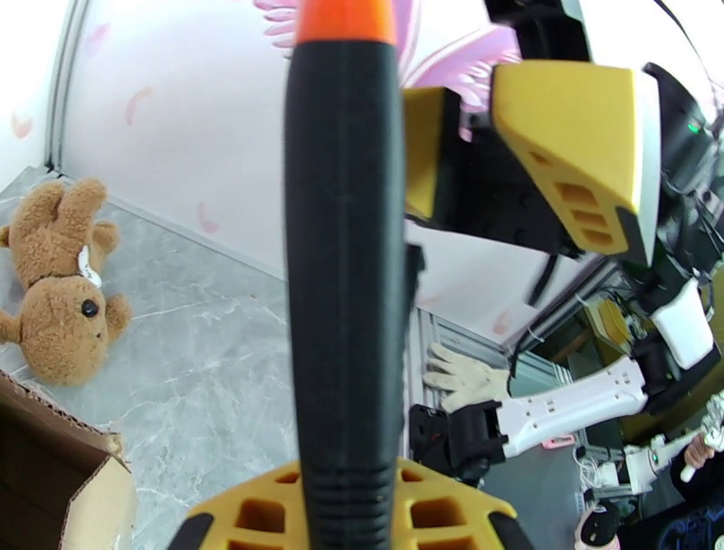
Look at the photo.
Q: What distance separates the surface at <100, 103> from the surface at <161, 79>, in millimeters? Just the number.
A: 129
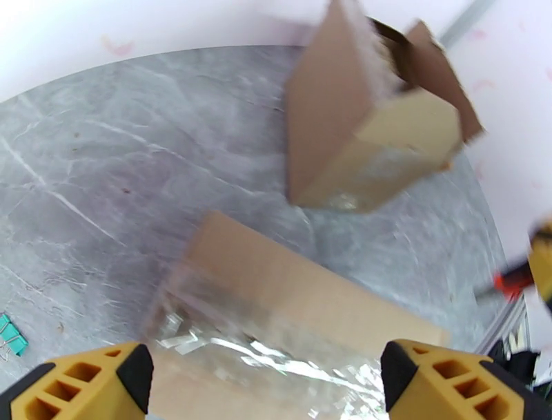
Q: What distance separates the surface at <111, 380> from the surface at <325, 246>, in millimeters? Just the number.
A: 343
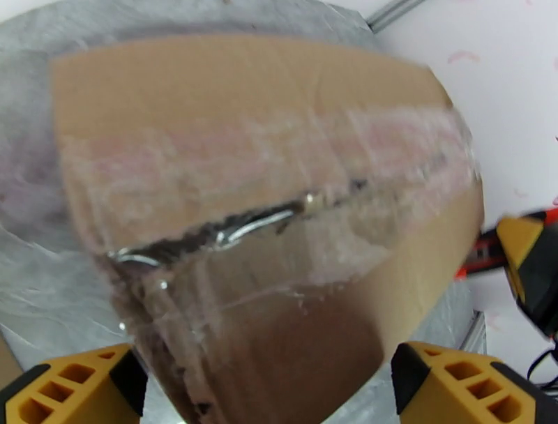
Q: What distance separates the surface at <469, 369> from the surface at <79, 277>, in millimeters? Just the number.
A: 235
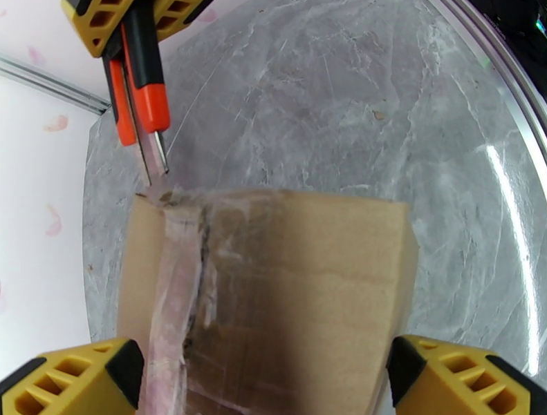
Q: What distance separates the surface at <110, 275> from the surface at <433, 304>, in millimeters? Just the number.
A: 458
